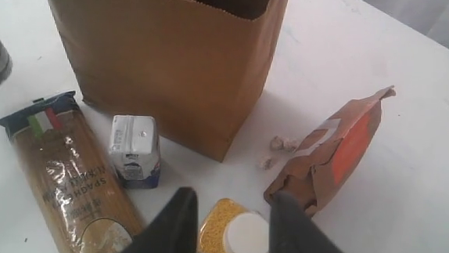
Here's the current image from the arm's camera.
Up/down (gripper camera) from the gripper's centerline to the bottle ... down
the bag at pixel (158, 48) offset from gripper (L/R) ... 6 centimeters left
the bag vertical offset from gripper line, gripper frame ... 1 centimeter up
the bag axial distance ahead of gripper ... 23 centimeters
